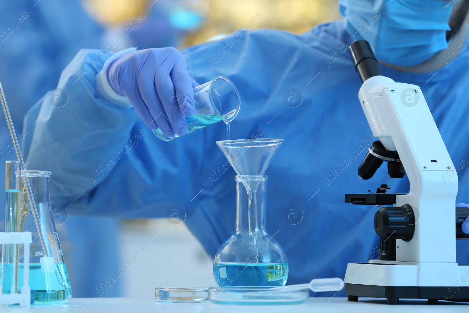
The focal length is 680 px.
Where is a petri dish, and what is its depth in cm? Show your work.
Position in the image: (257, 295)
Edges: (208, 294), (308, 296)
Span in pixels = √((308 − 208)² + (296 − 294)²) = 100 px
Actual span ≈ 8.6 cm
Distance from the camera = focal length × actual span ÷ span in pixels = 680 × 8.6 ÷ 100 = 58.5 cm
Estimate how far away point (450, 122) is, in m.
0.876
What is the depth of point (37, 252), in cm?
61.4
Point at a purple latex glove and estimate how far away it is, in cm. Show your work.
Position in the image: (155, 86)
Edges: (127, 54), (187, 127)
Span in pixels = √((187 − 127)² + (127 − 54)²) = 94 px
Actual span ≈ 10.9 cm
Distance from the camera = focal length × actual span ÷ span in pixels = 680 × 10.9 ÷ 94 = 78.9 cm
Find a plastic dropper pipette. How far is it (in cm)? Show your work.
Position in the image: (312, 286)
Edges: (260, 292), (343, 283)
Span in pixels = √((343 − 260)² + (292 − 283)²) = 83 px
Actual span ≈ 7.0 cm
Distance from the camera = focal length × actual span ÷ span in pixels = 680 × 7.0 ÷ 83 = 57.3 cm
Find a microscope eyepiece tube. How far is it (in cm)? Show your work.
Position in the image: (364, 60)
Edges: (356, 40), (371, 76)
Span in pixels = √((371 − 356)² + (76 − 40)²) = 39 px
Actual span ≈ 4.0 cm
Distance from the camera = focal length × actual span ÷ span in pixels = 680 × 4.0 ÷ 39 = 69.7 cm
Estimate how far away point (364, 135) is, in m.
0.882
